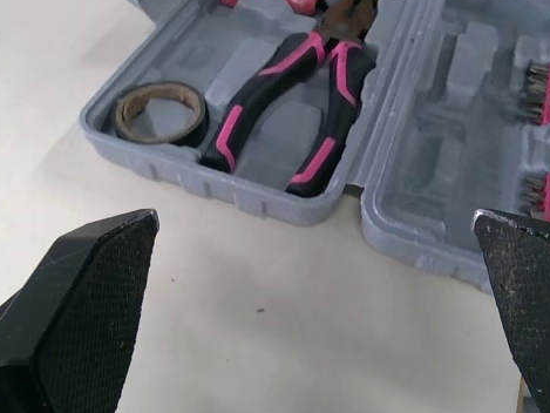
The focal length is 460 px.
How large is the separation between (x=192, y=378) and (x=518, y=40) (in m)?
0.24

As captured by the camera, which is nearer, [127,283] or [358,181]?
[127,283]

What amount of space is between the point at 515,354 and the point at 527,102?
184mm

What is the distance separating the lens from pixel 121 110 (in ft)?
0.69

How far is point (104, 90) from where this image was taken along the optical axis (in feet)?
0.69

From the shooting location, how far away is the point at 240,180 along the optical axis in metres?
0.18

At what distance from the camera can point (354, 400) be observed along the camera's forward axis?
155 mm

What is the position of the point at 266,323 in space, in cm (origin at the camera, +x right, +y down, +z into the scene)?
(-0.3, 4.2, 16.8)

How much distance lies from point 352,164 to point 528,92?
0.11 metres

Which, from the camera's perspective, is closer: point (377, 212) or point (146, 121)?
point (377, 212)

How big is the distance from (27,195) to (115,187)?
3.7 cm

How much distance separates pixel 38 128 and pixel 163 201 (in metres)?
0.08

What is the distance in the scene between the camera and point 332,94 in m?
0.22

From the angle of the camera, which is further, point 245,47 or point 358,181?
point 245,47

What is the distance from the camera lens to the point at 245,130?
209mm

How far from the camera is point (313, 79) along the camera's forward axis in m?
0.24

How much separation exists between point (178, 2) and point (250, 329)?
0.18 meters

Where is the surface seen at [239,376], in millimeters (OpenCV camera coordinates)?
(-12, 57, 158)

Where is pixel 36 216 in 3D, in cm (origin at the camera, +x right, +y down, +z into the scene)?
(-9.8, 0.4, 18.7)

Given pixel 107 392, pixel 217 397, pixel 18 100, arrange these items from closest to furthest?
pixel 107 392 → pixel 217 397 → pixel 18 100

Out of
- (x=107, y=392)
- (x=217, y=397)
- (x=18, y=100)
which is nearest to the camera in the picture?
(x=107, y=392)

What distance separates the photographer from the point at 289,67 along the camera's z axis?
0.23 m

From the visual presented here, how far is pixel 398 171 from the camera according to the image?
0.653 feet
